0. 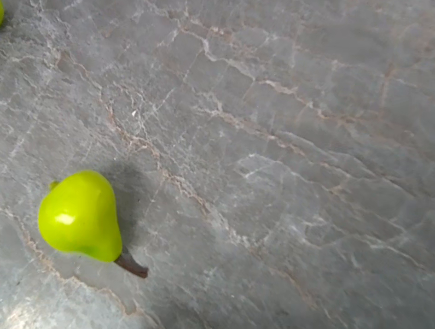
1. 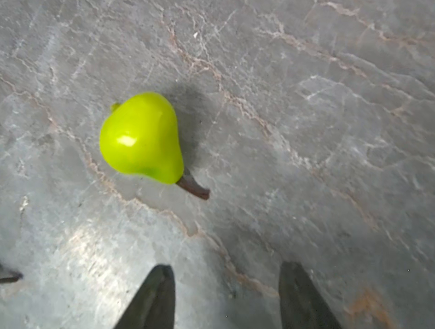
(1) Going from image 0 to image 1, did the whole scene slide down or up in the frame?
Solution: up
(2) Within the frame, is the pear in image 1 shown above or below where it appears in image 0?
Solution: above
